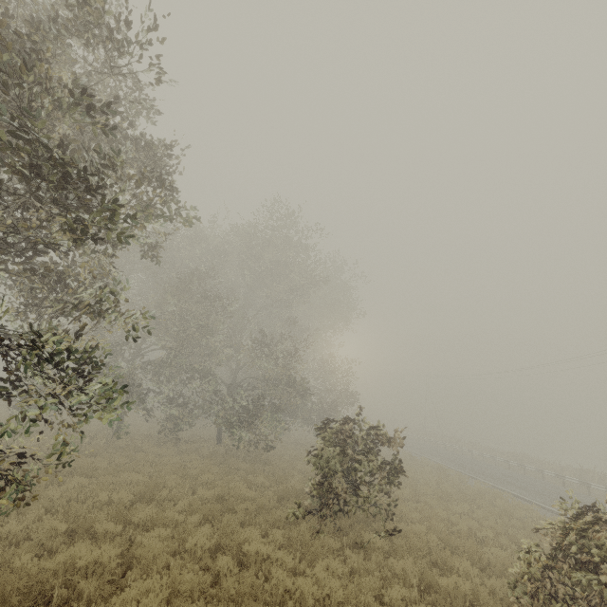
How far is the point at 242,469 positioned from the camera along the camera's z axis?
15359mm

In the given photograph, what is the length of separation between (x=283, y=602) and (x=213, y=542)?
2.31 m

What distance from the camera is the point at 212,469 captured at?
13500 millimetres

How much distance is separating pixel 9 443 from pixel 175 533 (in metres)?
12.2

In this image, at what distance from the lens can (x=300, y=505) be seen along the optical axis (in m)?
9.05

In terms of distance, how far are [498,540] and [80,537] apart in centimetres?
1261

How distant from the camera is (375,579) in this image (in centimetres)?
700

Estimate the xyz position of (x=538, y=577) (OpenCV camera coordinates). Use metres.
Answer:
(4.78, 5.57, 6.18)

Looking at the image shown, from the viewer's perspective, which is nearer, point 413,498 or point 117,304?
point 117,304

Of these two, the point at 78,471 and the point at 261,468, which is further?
the point at 261,468

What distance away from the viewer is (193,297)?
16.9 metres

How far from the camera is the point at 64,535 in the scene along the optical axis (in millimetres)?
7105

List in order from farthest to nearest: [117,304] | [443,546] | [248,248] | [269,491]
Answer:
[248,248] > [269,491] > [443,546] > [117,304]

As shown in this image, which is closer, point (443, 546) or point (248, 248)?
point (443, 546)

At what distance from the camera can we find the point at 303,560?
780cm

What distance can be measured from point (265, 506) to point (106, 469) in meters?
5.97

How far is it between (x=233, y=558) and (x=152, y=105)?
1064cm

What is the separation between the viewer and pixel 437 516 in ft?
38.6

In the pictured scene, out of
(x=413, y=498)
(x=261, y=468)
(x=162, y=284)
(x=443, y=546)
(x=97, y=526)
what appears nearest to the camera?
(x=97, y=526)

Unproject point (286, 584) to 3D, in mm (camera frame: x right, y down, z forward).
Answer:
(-324, 5494, 5930)

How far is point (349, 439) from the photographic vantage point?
9820 millimetres
